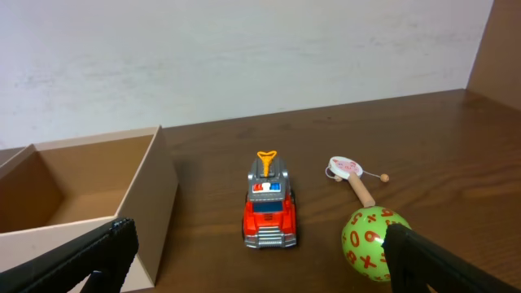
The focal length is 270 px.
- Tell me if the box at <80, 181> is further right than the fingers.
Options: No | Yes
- No
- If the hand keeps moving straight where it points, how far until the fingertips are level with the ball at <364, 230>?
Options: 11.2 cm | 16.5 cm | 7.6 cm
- 11.2 cm
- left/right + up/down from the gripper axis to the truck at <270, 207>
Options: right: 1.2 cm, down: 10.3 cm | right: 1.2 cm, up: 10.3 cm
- right: 1.2 cm, down: 10.3 cm
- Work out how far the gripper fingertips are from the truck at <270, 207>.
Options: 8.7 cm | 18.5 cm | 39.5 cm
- 18.5 cm
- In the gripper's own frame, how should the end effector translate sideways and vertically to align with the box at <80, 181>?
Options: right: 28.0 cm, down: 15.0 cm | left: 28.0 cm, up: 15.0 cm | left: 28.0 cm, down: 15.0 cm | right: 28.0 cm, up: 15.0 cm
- left: 28.0 cm, down: 15.0 cm
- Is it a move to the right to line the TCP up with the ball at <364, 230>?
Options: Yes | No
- Yes
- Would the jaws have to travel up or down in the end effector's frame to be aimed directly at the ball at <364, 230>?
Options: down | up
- down
